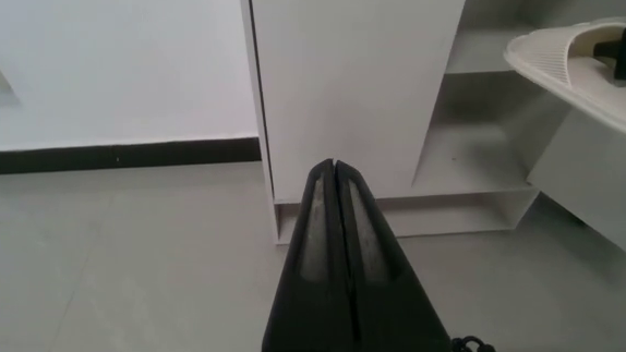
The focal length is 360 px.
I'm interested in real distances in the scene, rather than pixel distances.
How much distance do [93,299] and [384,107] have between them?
0.556 meters

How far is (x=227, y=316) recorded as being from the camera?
1.848 ft

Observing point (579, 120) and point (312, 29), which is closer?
point (312, 29)

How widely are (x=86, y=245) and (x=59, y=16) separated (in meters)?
0.392

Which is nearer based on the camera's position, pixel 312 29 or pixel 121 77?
pixel 312 29

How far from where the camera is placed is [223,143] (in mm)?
742

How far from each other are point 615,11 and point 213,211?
671 millimetres

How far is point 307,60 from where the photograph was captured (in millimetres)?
401

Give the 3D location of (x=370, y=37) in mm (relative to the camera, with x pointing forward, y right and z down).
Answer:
(391, 61, -150)

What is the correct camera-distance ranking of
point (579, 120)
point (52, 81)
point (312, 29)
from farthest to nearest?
1. point (52, 81)
2. point (579, 120)
3. point (312, 29)

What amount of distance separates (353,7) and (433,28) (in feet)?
0.308

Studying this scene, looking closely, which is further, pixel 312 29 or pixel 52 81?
pixel 52 81

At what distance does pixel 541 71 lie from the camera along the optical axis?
33.1 centimetres

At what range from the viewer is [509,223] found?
68.9 cm

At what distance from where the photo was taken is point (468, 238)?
683 mm

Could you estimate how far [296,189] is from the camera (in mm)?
542

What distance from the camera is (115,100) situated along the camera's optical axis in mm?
661

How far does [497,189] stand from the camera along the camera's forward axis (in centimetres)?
58.3

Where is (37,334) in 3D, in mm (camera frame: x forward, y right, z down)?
(534, -434, 250)

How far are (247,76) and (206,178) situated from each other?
233mm

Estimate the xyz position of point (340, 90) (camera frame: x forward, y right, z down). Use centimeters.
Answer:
(43.3, 3.2, -10.2)

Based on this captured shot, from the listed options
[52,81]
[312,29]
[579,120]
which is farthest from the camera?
[52,81]

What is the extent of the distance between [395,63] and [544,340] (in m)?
0.491
